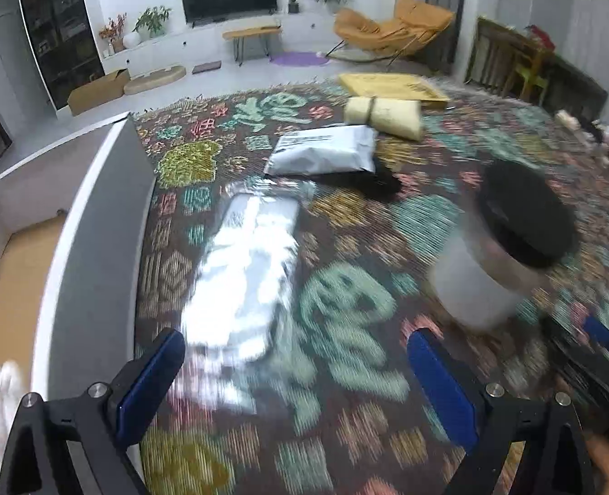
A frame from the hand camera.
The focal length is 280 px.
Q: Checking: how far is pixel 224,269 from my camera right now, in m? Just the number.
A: 0.263
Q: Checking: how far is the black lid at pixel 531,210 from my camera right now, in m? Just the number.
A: 0.134
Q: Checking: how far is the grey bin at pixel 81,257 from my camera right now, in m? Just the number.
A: 0.164
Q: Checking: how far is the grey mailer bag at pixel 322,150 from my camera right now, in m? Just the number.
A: 0.309
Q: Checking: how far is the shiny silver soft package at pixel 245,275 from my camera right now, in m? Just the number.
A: 0.260
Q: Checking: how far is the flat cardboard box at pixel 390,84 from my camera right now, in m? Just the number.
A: 0.458
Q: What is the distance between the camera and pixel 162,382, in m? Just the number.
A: 0.081
